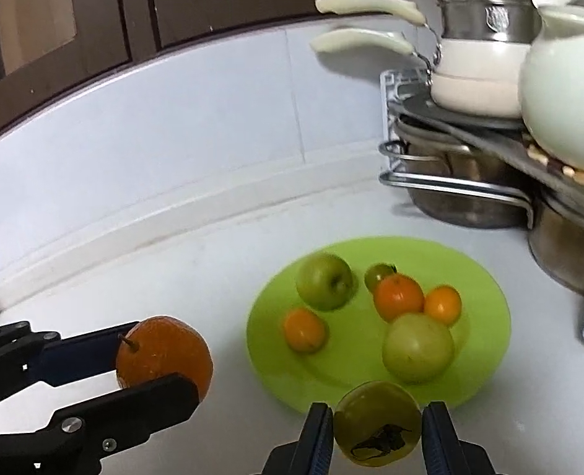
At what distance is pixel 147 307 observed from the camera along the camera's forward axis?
0.42 m

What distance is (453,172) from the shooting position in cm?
38.9

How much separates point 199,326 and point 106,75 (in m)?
0.41

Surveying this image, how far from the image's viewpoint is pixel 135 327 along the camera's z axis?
5.54 inches

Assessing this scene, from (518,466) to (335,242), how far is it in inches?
12.34

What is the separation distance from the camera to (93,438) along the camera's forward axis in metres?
0.09

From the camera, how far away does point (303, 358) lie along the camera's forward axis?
291mm

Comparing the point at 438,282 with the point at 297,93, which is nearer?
the point at 438,282

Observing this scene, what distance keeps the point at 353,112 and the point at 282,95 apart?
108 mm

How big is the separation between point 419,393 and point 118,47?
0.59m

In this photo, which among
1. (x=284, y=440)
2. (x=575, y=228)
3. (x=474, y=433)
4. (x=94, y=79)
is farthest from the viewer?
(x=94, y=79)

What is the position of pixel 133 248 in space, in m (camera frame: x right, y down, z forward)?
(-0.242, 0.007, 0.546)

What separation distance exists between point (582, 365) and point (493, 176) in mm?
222

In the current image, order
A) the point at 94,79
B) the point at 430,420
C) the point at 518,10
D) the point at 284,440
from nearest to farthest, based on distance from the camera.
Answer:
the point at 430,420, the point at 284,440, the point at 518,10, the point at 94,79

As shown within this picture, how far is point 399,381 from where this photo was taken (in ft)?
0.82

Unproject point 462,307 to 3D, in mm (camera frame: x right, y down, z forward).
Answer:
(144, 57, 296)

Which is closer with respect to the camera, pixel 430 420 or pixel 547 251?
pixel 430 420

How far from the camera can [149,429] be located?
0.365 ft

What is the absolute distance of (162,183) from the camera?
532mm

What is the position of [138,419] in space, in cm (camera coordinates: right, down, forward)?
(-5.3, 5.5, 10.7)

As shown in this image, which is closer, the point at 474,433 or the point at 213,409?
the point at 474,433

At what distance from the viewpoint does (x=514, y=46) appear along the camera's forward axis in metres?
0.31

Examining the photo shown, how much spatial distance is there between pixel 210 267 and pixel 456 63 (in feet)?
1.19
